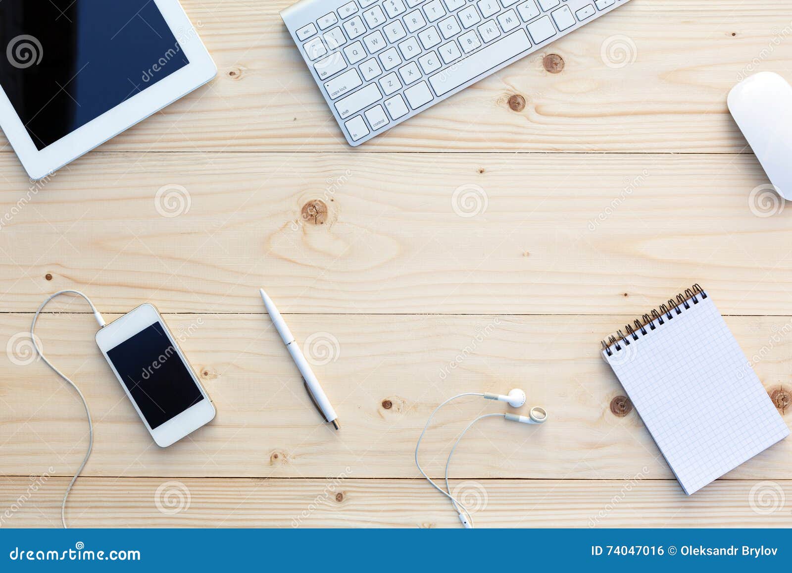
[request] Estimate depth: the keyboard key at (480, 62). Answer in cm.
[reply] 66.5 centimetres
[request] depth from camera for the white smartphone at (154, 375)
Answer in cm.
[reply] 67.1 centimetres
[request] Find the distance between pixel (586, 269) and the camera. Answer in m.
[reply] 0.684 metres
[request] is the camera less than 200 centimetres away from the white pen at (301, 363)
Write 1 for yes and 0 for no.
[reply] 1
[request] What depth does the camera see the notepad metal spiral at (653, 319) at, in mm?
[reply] 679 millimetres
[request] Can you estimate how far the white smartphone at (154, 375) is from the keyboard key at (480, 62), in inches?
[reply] 15.3 inches
